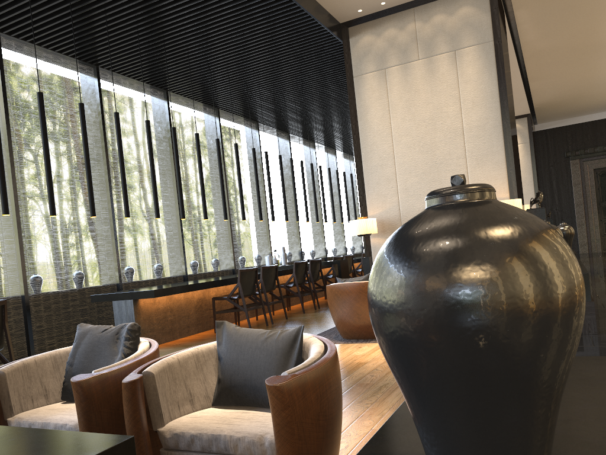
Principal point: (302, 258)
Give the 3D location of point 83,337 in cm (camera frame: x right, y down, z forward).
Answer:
(-104, 38, 250)

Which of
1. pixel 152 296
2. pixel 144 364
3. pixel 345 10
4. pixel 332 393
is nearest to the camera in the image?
pixel 332 393

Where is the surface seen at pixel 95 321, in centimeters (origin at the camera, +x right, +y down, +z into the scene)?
(-286, 86, 721)

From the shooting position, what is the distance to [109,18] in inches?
244

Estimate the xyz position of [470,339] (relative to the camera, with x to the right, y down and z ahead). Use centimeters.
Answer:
(21, 10, 66)

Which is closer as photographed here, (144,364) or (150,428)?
(150,428)

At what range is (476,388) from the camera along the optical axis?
0.68m

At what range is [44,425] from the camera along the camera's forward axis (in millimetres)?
2173

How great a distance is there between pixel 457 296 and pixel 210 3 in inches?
253

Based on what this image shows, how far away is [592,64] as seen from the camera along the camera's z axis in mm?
11432

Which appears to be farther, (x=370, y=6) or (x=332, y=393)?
(x=370, y=6)

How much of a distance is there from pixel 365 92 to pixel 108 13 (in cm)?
348

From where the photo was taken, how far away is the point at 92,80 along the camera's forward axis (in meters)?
7.61

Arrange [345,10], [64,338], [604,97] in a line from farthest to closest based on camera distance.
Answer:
[604,97]
[345,10]
[64,338]

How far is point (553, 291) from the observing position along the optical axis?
2.16 ft

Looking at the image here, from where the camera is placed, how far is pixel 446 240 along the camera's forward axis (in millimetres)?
688

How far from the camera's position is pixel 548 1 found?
26.4 feet

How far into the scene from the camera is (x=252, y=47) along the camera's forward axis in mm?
7480

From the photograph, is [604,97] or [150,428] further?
[604,97]

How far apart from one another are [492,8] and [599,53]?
555 cm

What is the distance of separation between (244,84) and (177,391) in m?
7.81

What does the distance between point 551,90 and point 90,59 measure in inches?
436

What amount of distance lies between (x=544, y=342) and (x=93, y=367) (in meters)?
2.21
